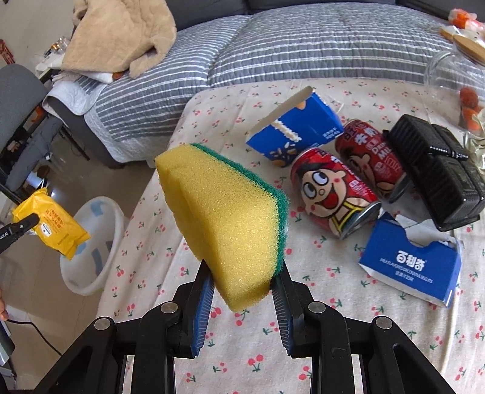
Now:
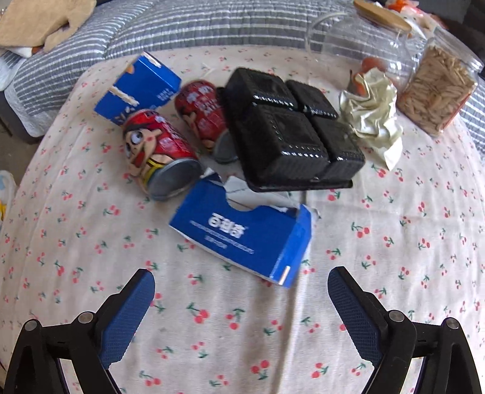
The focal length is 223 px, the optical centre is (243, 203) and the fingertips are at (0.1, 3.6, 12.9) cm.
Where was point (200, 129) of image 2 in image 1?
[377, 172]
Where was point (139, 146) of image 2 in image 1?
[327, 188]
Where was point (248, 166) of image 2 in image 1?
[431, 209]
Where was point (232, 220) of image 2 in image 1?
[415, 256]
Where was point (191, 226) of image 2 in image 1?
[382, 264]
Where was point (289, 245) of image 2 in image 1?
[454, 273]
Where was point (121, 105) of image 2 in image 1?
[281, 141]
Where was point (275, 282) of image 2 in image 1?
[443, 304]
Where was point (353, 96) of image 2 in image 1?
[473, 136]
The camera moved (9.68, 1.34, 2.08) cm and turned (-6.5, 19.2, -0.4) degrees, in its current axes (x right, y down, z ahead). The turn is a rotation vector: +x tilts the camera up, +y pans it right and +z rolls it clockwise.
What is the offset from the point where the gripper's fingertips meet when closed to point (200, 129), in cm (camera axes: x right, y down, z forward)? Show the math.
Match in image 1: (377, 172)
Lens distortion: too large to triangulate
Estimated depth ≈ 18.4 cm
Right of the camera ≈ -3.7 cm
Down from the camera ≈ -6.4 cm
From the fingertips = (right, down, depth) - fingertips = (-3.7, -6.4, 18.4) - (0.1, 3.6, 12.9) = (-3.8, -10.0, 5.5) cm
Between the fingers? no
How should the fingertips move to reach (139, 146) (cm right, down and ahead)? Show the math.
Match in image 1: (327, 188)
Lens distortion: too large to triangulate
Estimated depth ≈ 16.8 cm
Right of the camera ≈ -8.7 cm
Down from the camera ≈ -4.8 cm
From the fingertips = (right, down, depth) - fingertips = (-8.7, -4.8, 16.8) - (0.1, 3.6, 12.9) = (-8.8, -8.4, 3.9) cm
Between the fingers? no
